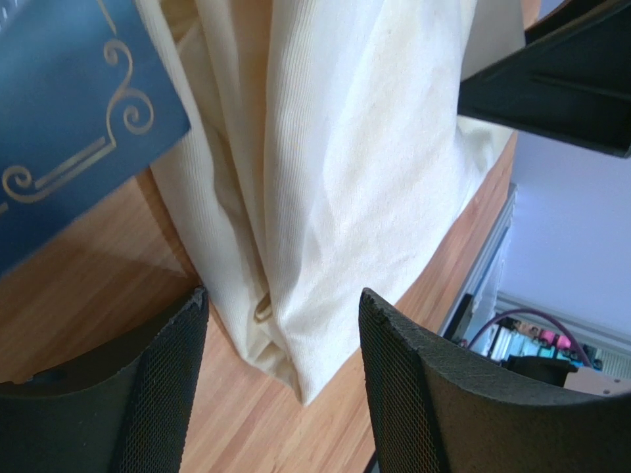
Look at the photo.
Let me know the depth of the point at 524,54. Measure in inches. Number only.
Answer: 7.8
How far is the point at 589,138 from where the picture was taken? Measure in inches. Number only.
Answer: 8.0
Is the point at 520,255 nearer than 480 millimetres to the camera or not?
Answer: no
